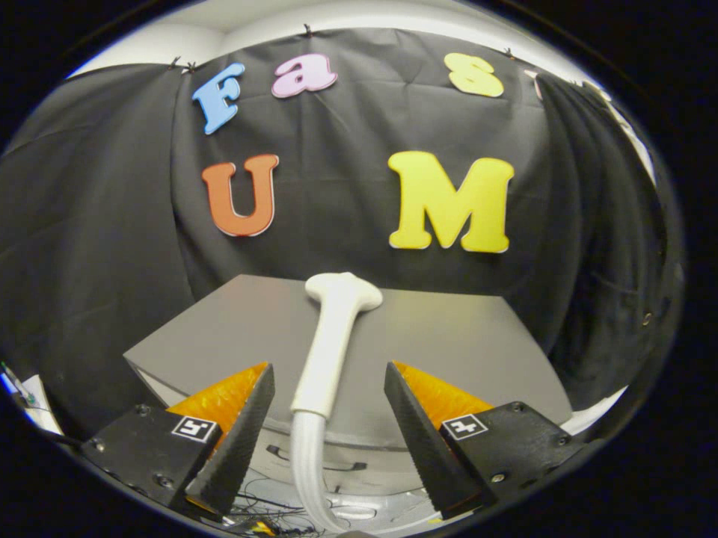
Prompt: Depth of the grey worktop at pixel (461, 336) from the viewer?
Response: approx. 28.9 cm

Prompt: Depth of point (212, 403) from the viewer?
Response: approx. 8.2 cm

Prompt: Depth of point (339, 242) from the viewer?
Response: approx. 69.5 cm

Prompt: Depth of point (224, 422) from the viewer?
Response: approx. 6.9 cm

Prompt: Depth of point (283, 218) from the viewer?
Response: approx. 67.7 cm

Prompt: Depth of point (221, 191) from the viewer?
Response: approx. 65.7 cm

